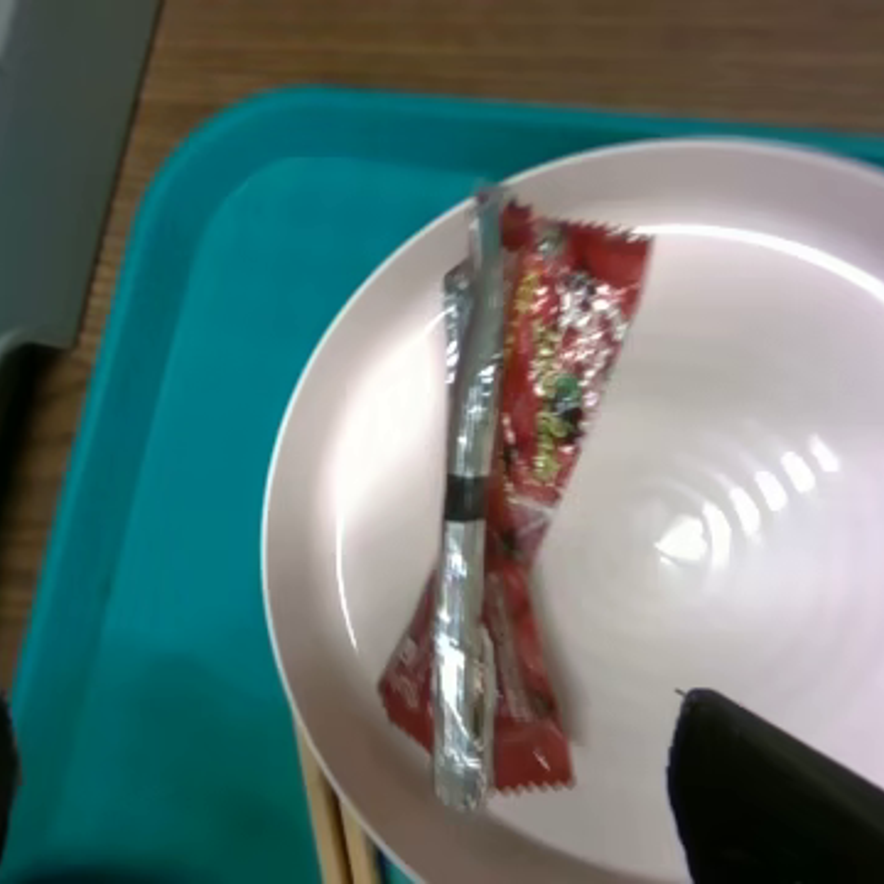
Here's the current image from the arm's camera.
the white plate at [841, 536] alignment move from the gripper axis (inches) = right: 4.4 / down: 0.9
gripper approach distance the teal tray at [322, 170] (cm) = 17.2
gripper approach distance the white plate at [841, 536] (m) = 0.082
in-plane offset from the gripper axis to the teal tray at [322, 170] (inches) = left: 0.2 / up: 1.8
